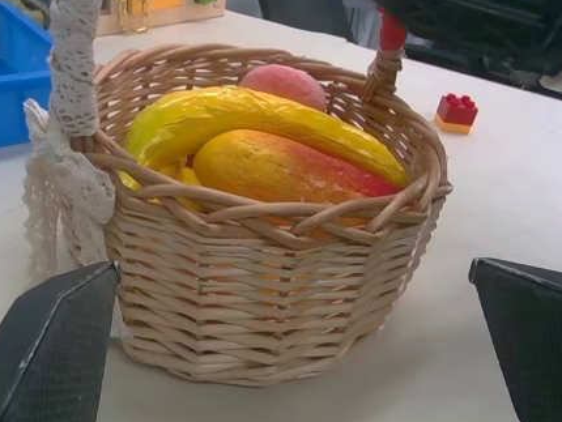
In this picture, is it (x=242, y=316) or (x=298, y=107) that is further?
(x=298, y=107)

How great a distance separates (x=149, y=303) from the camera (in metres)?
0.21

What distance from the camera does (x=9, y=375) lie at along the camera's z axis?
0.188 feet

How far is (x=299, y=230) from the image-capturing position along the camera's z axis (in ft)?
0.61

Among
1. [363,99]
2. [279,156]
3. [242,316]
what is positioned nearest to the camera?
[242,316]

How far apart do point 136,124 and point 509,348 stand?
21.8 centimetres

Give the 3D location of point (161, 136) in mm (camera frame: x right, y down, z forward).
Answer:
(-60, -37, 255)

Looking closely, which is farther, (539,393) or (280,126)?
(280,126)

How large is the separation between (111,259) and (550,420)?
165 millimetres

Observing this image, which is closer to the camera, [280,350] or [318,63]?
[280,350]

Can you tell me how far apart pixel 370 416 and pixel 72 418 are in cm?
19.7

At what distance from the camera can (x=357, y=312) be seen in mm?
231

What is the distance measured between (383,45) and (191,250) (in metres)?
0.16

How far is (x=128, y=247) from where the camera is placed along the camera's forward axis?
19.6cm

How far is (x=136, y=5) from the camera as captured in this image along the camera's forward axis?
685 millimetres

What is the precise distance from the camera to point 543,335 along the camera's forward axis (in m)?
0.08

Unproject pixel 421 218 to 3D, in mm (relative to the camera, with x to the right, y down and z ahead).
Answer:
(56, 3, 213)

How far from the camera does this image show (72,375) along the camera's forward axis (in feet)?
0.23

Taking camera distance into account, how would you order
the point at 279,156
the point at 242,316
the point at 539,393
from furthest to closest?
the point at 279,156 > the point at 242,316 > the point at 539,393

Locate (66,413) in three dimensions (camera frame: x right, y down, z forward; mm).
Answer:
(-30, 28, 67)

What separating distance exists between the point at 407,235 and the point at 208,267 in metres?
0.08

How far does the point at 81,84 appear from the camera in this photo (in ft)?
0.57

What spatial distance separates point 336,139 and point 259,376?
12.9cm
